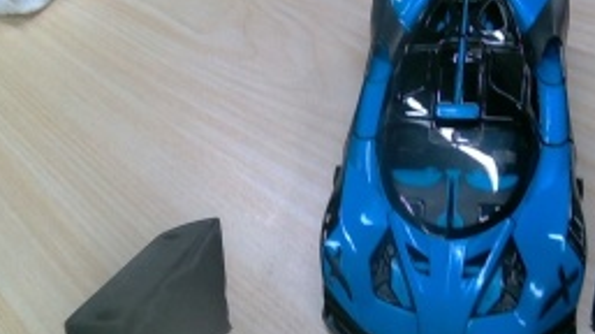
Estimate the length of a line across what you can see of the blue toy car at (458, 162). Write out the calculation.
Actual size ≈ 6.1 cm
Edge pixels: (346, 162), (573, 162)
Size in pixels = 573 - 346 = 227 px
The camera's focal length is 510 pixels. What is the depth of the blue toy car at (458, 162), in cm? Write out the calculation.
Depth = focal length × actual size / size in pixels = 510 × 6.1 / 227 = 13.7 cm
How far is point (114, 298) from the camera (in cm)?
7.0
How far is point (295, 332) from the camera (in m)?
0.146
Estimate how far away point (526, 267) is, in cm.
12.2
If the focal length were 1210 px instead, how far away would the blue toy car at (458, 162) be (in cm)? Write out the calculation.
Depth = focal length × actual size / size in pixels = 1210 × 6.1 / 227 = 32.5 cm
